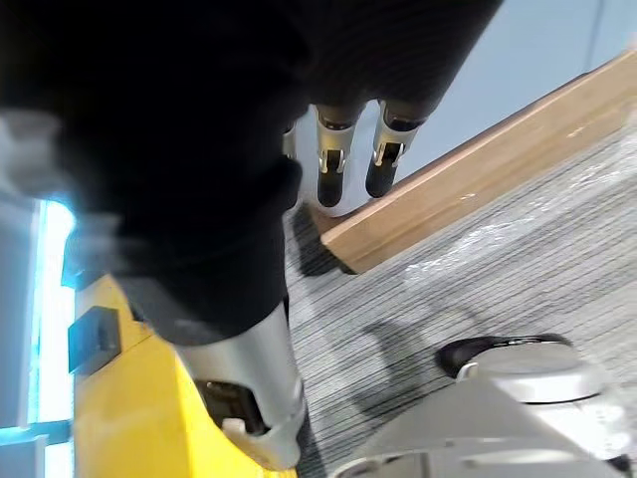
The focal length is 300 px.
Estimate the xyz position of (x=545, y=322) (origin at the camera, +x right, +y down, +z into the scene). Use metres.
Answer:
(0.369, 0.112, 0.470)

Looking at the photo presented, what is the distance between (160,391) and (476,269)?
1.808 feet

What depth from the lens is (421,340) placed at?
530 millimetres

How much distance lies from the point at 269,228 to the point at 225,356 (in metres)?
0.039

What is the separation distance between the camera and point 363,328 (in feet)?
1.901

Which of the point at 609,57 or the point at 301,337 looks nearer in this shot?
the point at 609,57

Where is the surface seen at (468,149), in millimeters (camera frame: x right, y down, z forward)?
(202, -129, 384)

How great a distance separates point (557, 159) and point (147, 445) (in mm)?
796

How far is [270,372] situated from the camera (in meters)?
0.089

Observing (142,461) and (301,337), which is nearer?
(142,461)

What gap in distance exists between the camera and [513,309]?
0.491m

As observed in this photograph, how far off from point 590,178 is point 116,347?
85.9 cm

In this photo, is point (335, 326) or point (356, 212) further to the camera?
point (335, 326)

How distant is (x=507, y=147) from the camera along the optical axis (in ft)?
1.384

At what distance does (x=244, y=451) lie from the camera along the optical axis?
106mm

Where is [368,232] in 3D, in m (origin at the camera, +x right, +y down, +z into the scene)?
(0.090, -0.028, 0.461)

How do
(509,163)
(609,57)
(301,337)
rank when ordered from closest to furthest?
(609,57) → (509,163) → (301,337)

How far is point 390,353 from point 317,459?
0.761 ft

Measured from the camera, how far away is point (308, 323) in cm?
63.1

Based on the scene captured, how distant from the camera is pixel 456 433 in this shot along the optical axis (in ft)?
0.514

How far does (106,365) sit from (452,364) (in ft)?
1.946

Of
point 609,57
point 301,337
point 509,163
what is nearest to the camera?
point 609,57

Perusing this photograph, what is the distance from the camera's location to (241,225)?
0.061m
